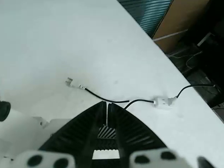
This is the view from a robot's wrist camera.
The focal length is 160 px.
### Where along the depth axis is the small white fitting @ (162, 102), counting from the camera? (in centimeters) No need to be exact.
43cm

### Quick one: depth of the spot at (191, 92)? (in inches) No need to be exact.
21in

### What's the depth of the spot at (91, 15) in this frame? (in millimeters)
618mm

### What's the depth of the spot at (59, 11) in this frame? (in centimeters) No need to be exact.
58cm

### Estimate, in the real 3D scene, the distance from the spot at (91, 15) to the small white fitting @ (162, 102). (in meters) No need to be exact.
0.42m

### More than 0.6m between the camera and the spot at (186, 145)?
No

